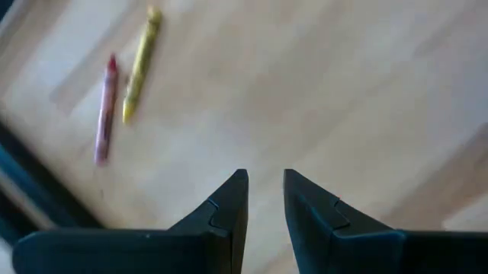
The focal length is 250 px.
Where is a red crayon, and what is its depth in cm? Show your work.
Pixel: (106, 108)
Opposite edges: (99, 164), (114, 54)
Size in pixels = sqrt((114 - 99)^2 + (164 - 54)^2) = 111 px
Actual size: about 9.6 cm
Distance from the camera = focal length * actual size / size in pixels = 250 * 9.6 / 111 = 21.6 cm
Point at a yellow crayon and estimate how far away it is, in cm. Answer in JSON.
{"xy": [141, 65], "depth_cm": 19.5}
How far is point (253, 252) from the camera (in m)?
0.213
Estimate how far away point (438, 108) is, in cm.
17.3
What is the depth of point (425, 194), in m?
0.184
